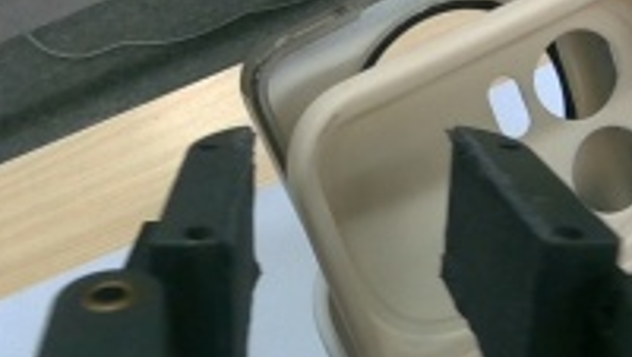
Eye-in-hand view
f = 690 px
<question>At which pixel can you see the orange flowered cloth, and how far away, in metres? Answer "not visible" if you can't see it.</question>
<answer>not visible</answer>
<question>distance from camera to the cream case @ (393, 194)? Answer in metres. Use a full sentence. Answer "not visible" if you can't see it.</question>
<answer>The cream case @ (393, 194) is at a depth of 0.13 m.</answer>
